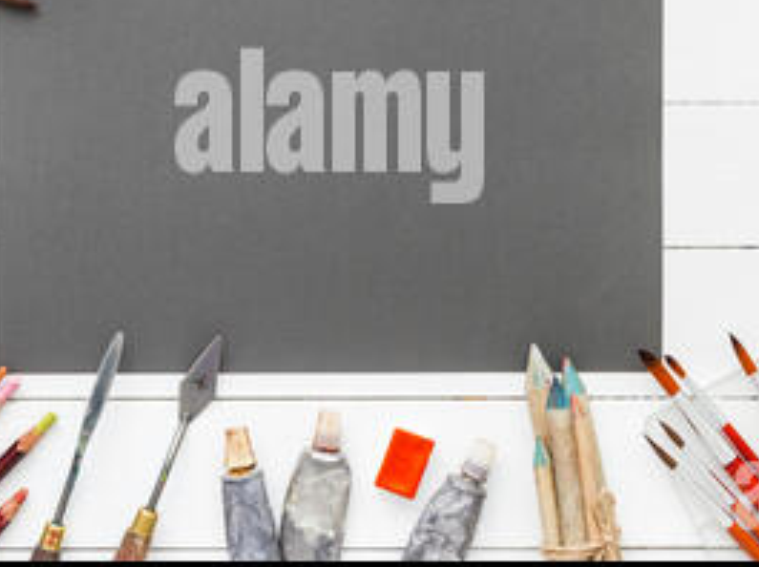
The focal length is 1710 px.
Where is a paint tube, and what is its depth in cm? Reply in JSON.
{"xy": [319, 496], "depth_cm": 76.1}
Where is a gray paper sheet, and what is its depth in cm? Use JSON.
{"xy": [411, 130], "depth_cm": 76.7}
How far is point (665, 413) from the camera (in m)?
0.763
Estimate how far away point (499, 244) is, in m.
0.764
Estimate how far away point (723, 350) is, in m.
0.768
